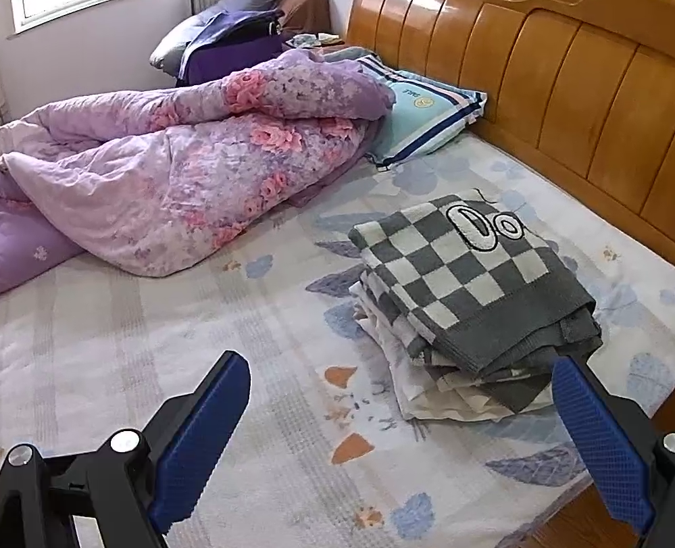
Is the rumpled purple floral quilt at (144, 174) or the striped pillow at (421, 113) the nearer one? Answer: The rumpled purple floral quilt is the nearer one.
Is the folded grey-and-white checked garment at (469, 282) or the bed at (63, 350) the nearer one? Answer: The folded grey-and-white checked garment is the nearer one.
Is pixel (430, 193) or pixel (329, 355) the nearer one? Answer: Pixel (329, 355) is the nearer one.
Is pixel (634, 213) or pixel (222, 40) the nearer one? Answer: Pixel (634, 213) is the nearer one.
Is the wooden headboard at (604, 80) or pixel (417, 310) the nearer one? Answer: Pixel (417, 310) is the nearer one.
